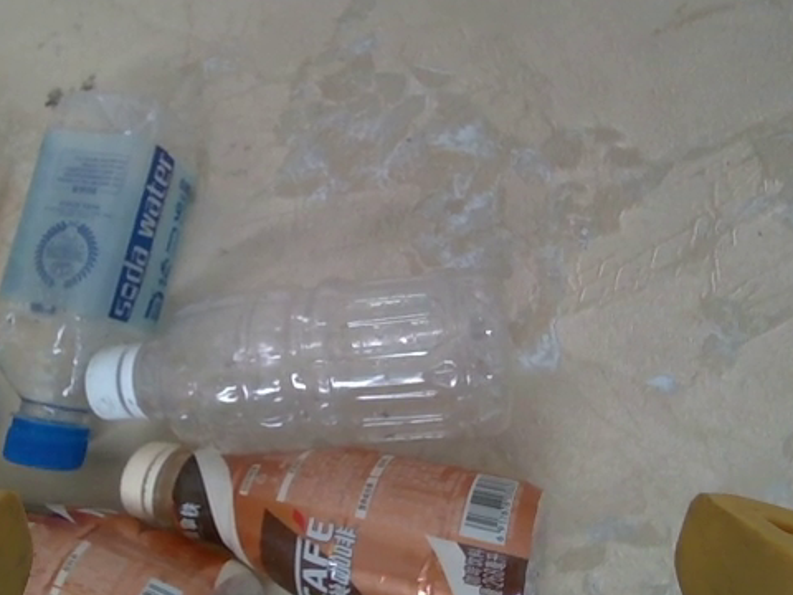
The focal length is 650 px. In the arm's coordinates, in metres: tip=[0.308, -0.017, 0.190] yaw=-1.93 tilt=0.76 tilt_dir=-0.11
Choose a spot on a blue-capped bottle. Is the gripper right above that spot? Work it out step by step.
Blue-capped bottle: pixel (111, 192)
Where the gripper would land: (440, 490)
Offset right in the image: about -0.132 m
Offset up in the image: about 0.116 m
Image right, in the arm's axes = (cos(yaw), sin(yaw)) = (cos(-1.93), sin(-1.93)) = (-0.352, -0.936)
Image up, in the arm's axes = (-sin(yaw), cos(yaw)) = (0.936, -0.352)
Move = offset right * image right + offset up * image up = -0.132 * (-0.352, -0.936) + 0.116 * (0.936, -0.352) = (0.155, 0.083) m
New position = tip + move = (0.308, -0.017) + (0.155, 0.083) = (0.463, 0.066) m
Length of the move = sqrt(0.155^2 + 0.083^2) = 0.176 m
Lined up (within 0.02 m)? 0.176 >= 0.02, so no
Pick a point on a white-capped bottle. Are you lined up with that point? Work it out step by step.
White-capped bottle: pixel (339, 362)
Where the gripper would land: (440, 490)
Offset right in the image: about -0.033 m
Offset up in the image: about 0.042 m
Image right, in the arm's axes = (cos(yaw), sin(yaw)) = (cos(-1.93), sin(-1.93)) = (-0.352, -0.936)
Image up, in the arm's axes = (-sin(yaw), cos(yaw)) = (0.936, -0.352)
Move = offset right * image right + offset up * image up = -0.033 * (-0.352, -0.936) + 0.042 * (0.936, -0.352) = (0.051, 0.016) m
New position = tip + move = (0.308, -0.017) + (0.051, 0.016) = (0.359, -0.001) m
Length of the move = sqrt(0.051^2 + 0.016^2) = 0.053 m
Lined up (within 0.02 m)? 0.053 >= 0.02, so no
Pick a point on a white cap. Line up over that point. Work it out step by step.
White cap: pixel (111, 367)
Where the gripper would land: (440, 490)
Offset right in the image: about -0.129 m
Offset up in the image: about 0.045 m
Image right, in the arm's axes = (cos(yaw), sin(yaw)) = (cos(-1.93), sin(-1.93)) = (-0.352, -0.936)
Image up, in the arm's axes = (-sin(yaw), cos(yaw)) = (0.936, -0.352)
Move = offset right * image right + offset up * image up = -0.129 * (-0.352, -0.936) + 0.045 * (0.936, -0.352) = (0.088, 0.105) m
New position = tip + move = (0.308, -0.017) + (0.088, 0.105) = (0.396, 0.088) m
Length of the move = sqrt(0.088^2 + 0.105^2) = 0.137 m
Lined up to begin with (within 0.02 m)? 0.137 >= 0.02, so no
